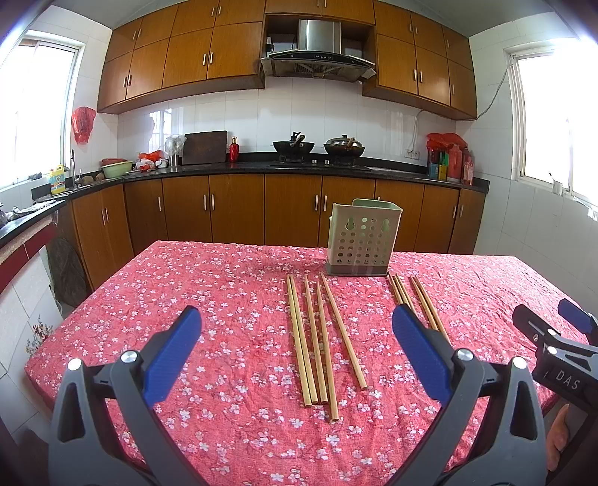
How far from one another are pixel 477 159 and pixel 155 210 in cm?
286.0

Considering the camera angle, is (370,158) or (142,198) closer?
(142,198)

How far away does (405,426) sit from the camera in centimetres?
15.8

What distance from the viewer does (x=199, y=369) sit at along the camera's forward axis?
8.72 inches

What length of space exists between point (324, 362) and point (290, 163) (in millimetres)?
1550

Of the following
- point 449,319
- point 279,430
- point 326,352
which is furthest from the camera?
point 449,319

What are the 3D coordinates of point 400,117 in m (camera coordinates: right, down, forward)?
(0.988, -1.224, 1.820)

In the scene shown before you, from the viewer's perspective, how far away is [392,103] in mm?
1769

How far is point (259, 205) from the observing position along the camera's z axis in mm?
1513

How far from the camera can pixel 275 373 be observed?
0.23 m

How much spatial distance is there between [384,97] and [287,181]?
1.26m

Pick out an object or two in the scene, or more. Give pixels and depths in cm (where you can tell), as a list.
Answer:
- perforated holder (361, 239): 42.2 cm
- desk (187, 299)

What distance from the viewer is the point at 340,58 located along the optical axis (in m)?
1.25

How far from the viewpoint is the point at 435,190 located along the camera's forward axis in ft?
5.00

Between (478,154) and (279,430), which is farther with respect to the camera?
(478,154)

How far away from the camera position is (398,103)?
1758 millimetres

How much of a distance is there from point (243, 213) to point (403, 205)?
1.15 meters

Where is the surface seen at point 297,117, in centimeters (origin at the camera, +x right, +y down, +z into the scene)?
(-0.5, -111.4, 180.9)
